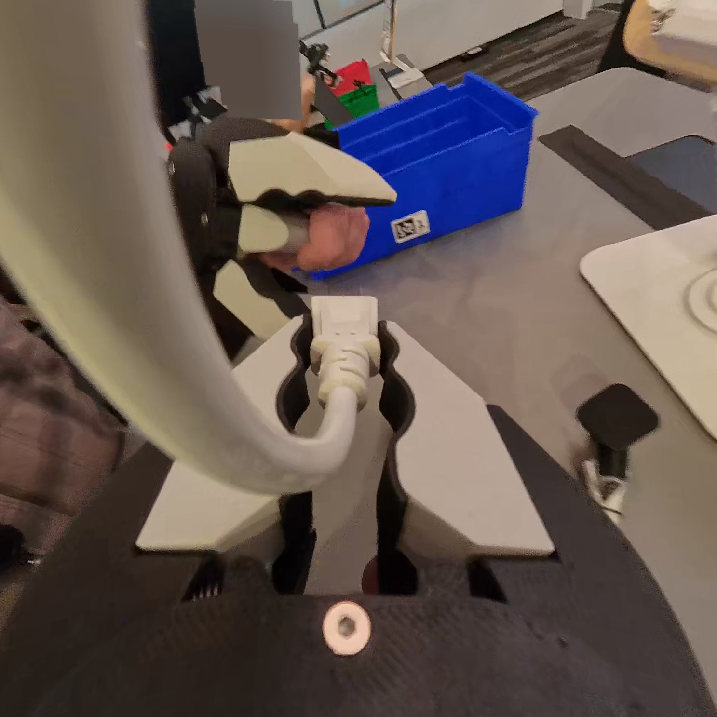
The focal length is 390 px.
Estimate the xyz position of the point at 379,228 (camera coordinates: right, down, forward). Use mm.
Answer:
(23, -150, 452)

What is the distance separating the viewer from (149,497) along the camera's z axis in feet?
0.225

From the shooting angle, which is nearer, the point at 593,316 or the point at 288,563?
the point at 288,563

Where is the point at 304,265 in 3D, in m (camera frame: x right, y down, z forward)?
(-0.034, -0.056, 0.237)

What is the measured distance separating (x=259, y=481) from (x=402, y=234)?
17.40 inches

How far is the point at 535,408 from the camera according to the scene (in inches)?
11.68

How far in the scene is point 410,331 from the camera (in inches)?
15.34

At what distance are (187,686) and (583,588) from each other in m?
0.055

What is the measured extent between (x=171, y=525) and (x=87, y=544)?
1.3 cm

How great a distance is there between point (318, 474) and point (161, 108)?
13.578 feet

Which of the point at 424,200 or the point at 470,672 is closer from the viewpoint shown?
the point at 470,672

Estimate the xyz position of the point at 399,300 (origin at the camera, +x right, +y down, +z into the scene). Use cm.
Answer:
(4.4, -6.3, 42.7)

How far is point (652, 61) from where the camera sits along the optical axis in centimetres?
26.4

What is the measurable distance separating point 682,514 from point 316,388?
281mm

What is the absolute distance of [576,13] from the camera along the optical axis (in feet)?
13.439

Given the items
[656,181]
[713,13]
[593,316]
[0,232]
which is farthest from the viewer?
[656,181]

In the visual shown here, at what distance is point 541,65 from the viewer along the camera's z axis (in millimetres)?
3600

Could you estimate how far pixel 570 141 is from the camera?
1.745 ft

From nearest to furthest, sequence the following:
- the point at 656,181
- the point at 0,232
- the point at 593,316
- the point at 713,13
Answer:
the point at 0,232 < the point at 713,13 < the point at 593,316 < the point at 656,181

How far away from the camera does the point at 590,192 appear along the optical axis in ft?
1.467

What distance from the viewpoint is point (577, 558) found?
0.063 metres

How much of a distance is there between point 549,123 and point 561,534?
2.242 feet

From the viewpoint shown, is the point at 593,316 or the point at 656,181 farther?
the point at 656,181
